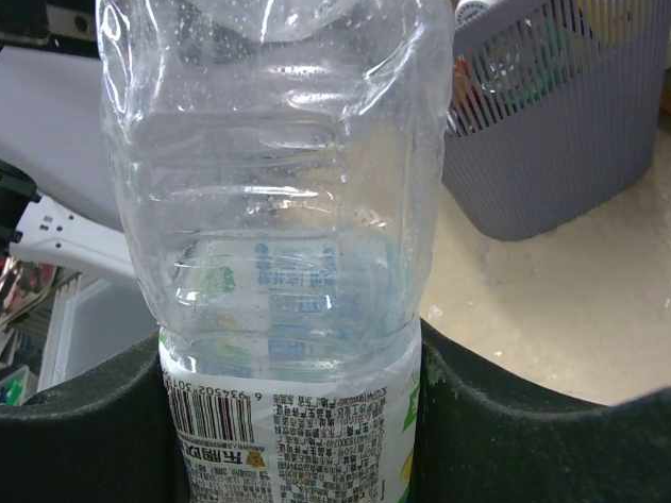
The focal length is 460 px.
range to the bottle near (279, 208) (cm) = 7.7
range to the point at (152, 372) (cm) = 8.4
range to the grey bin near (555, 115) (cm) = 37.2
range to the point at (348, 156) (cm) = 7.6
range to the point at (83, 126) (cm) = 67.4
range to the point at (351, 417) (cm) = 8.0
